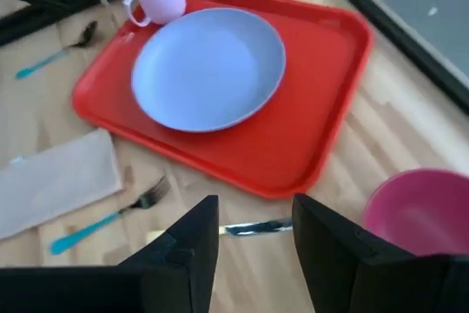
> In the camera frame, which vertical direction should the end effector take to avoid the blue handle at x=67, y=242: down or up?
up
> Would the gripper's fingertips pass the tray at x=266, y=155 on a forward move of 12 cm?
No.
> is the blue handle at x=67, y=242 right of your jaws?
No.
